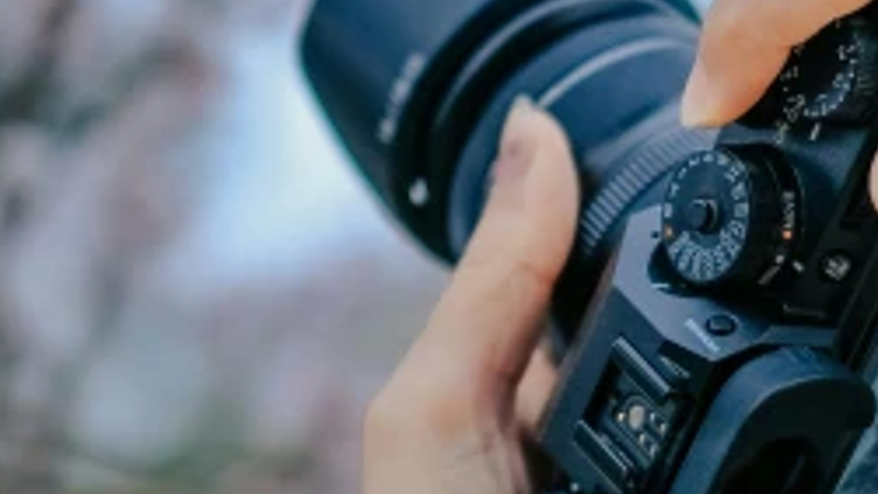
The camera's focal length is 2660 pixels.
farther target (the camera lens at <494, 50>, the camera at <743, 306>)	The camera lens
